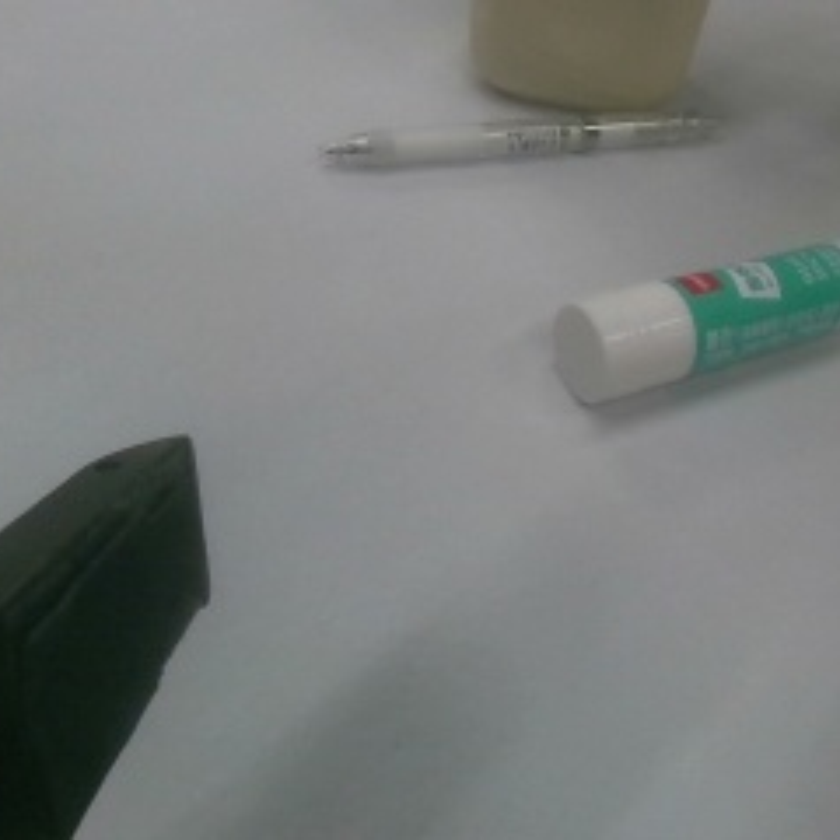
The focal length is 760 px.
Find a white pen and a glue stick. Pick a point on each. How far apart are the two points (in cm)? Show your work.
White pen: at (509, 138), depth ≈ 25.7 cm
Glue stick: at (652, 334), depth ≈ 18.0 cm
Difference in the image plane ≈ 8.1 cm
Depth difference = 25.7 - 18.0 = 7.7 cm
Distance = sqrt(difference in the image plane^2 + depth difference^2) = sqrt(8.1^2 + 7.7^2) = 11.2 cm
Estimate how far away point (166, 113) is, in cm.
26.0
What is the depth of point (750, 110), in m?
0.307
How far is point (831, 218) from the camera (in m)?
0.262
